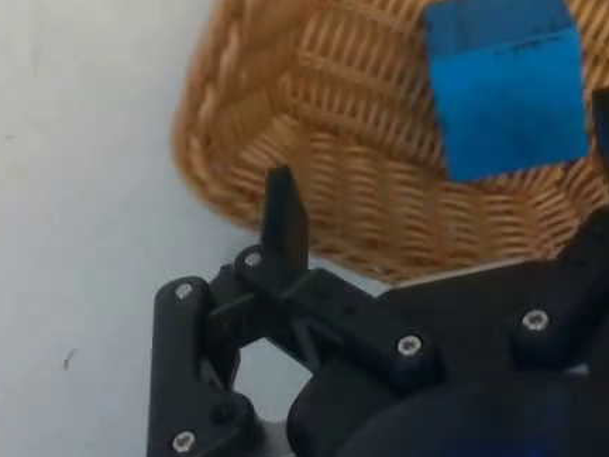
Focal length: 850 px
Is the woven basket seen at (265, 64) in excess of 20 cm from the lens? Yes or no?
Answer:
yes
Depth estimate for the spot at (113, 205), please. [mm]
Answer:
Maybe 409 mm.
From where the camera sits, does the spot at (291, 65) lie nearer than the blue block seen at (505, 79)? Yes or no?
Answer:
no
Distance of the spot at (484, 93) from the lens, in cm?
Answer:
Roughly 29.3 cm.
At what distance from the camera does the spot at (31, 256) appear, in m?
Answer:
Close to 0.428 m.
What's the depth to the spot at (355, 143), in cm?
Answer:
36.9 cm from the camera.
